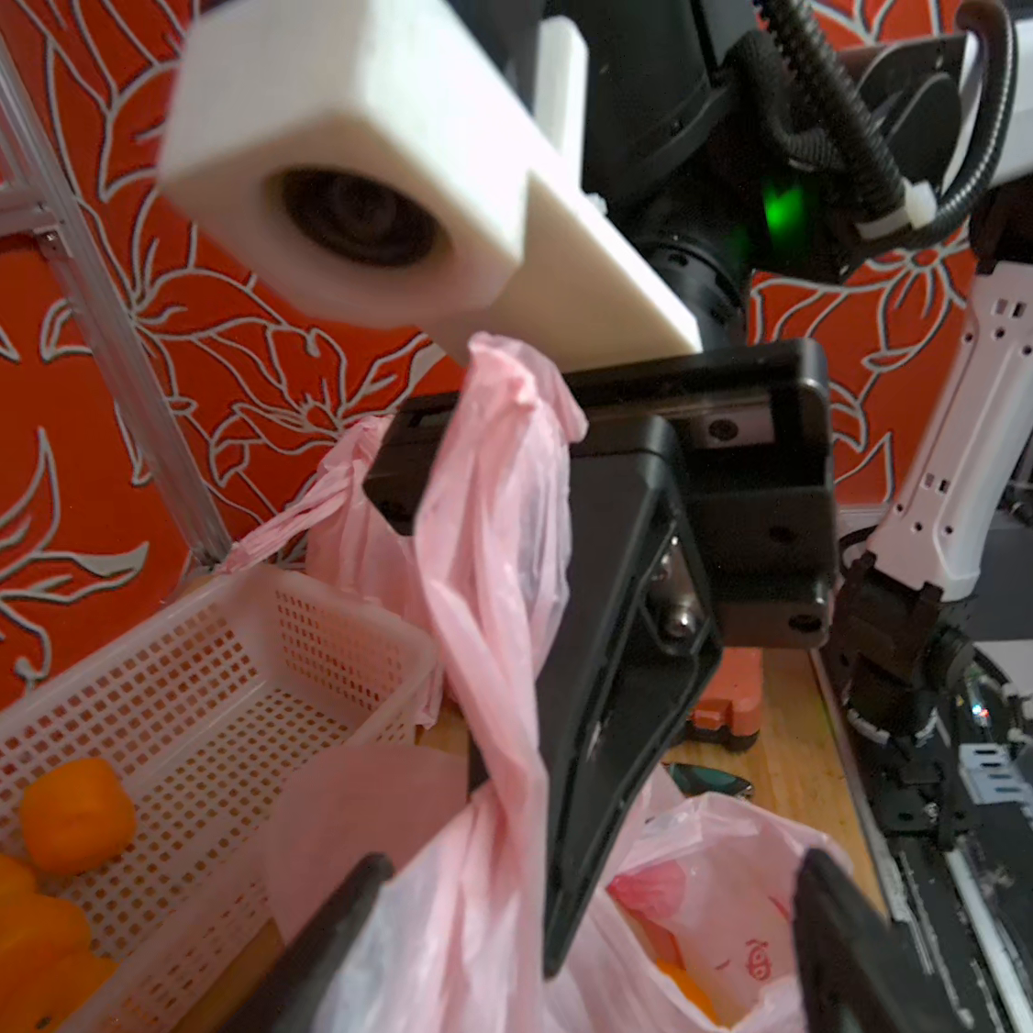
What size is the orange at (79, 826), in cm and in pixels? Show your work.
Actual size ~ 7.1 cm
Endpoints: (51, 770), (99, 864)
Apparent size = sqrt((99 - 51)**2 + (864 - 770)**2) = 106 px
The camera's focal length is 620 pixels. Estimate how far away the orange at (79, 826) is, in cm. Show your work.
Distance = focal length * actual size / apparent size = 620 * 7.1 / 106 = 41.5 cm
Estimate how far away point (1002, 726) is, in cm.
49.4
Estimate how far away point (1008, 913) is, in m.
0.39
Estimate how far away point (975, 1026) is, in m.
0.35
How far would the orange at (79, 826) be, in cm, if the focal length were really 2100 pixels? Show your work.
Distance = focal length * actual size / apparent size = 2100 * 7.1 / 106 = 140.7 cm
